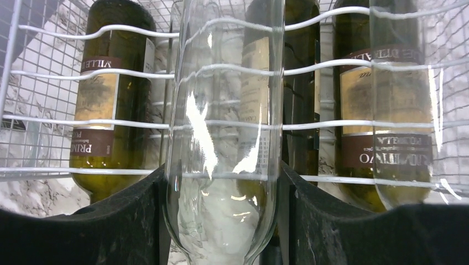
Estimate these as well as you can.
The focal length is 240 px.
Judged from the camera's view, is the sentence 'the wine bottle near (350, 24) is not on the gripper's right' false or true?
False.
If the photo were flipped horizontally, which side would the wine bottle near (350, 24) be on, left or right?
Left.
